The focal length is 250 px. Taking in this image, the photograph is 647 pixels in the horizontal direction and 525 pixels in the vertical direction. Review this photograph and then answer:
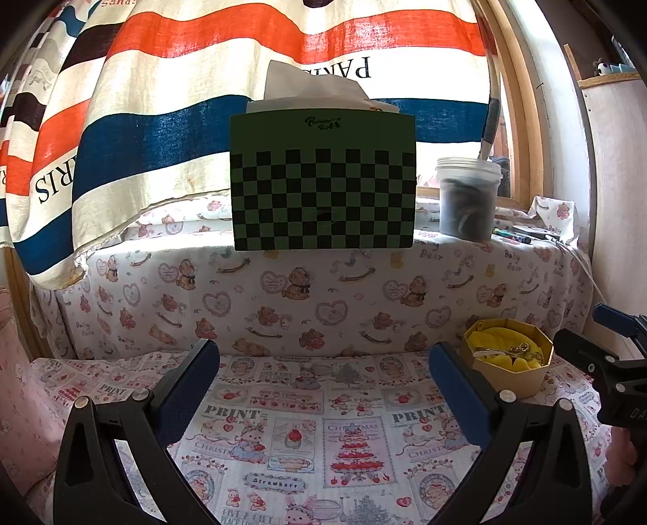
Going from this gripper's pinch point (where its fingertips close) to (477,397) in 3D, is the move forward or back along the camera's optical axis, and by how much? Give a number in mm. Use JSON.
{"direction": "back", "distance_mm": 69}

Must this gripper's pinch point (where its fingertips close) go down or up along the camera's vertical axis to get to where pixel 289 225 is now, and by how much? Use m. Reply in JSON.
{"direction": "up", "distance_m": 0.075}

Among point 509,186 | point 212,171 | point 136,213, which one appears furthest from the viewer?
point 509,186

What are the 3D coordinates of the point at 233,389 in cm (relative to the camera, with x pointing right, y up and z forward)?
(-9.4, -12.6, 22.9)

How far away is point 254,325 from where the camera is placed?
0.911ft

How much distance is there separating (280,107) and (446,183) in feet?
0.727

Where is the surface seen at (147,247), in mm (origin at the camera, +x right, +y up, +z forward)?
(-223, 28, 261)

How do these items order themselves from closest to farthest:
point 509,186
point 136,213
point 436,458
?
point 436,458 < point 136,213 < point 509,186

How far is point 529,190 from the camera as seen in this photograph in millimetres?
384

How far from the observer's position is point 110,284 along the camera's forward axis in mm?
258

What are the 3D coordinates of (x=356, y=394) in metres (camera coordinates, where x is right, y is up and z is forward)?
(0.035, -0.128, 0.230)

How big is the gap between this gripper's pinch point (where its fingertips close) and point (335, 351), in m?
0.178

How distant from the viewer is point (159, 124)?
0.629 feet

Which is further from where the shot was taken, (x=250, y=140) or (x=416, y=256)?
(x=416, y=256)

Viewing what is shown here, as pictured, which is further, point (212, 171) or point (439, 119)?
point (439, 119)

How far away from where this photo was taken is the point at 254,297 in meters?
0.267

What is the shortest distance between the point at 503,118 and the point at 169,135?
0.637 m

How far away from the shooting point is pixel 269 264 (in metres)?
0.258

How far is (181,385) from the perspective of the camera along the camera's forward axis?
0.219 feet

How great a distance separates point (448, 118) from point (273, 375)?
39.0 cm

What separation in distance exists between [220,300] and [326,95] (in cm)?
26.7

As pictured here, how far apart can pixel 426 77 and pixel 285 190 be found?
245mm

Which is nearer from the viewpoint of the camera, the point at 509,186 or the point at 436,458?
the point at 436,458

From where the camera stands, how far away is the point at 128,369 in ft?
0.795

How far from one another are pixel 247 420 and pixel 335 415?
0.265ft

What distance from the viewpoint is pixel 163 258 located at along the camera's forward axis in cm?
25.4

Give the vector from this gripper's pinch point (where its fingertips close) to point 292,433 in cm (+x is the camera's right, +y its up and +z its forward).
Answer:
(-2.5, -10.6, 4.8)
